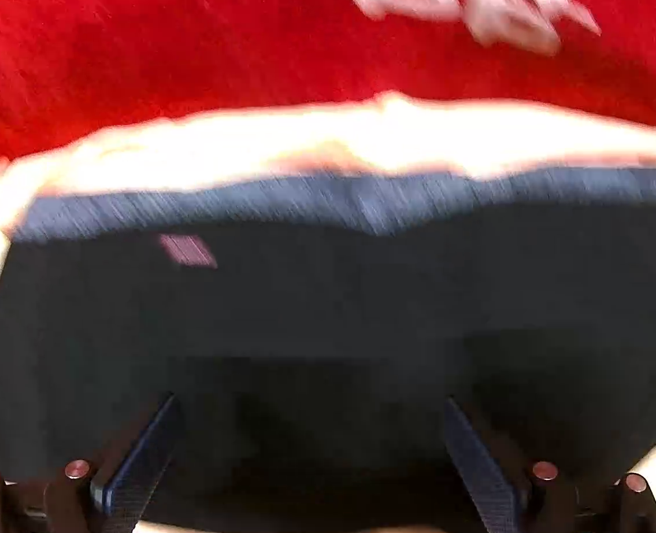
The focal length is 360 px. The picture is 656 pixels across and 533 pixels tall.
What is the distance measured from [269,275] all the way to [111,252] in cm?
9.4

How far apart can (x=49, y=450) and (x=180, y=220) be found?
0.148 m

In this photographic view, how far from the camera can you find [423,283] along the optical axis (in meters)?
0.175

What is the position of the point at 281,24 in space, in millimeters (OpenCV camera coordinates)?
(-26, -150, 182)

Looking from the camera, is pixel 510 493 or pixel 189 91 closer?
pixel 510 493

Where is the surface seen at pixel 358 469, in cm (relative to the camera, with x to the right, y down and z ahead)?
(1.4, 8.6, 13.5)

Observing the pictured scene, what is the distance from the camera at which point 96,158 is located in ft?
0.709

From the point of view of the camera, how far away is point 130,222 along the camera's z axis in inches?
7.29

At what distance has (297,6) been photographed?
17.3 cm

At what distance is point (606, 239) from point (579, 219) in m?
0.023

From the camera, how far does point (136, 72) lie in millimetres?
189

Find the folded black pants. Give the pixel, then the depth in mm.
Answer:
[335,319], 166 mm

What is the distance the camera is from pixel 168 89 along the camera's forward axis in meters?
0.207

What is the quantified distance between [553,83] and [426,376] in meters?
0.241

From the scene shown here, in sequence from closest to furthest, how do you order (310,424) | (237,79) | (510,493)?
(510,493)
(310,424)
(237,79)

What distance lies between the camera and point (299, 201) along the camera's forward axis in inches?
7.62

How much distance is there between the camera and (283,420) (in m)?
0.143

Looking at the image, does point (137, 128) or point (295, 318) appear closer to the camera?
point (295, 318)
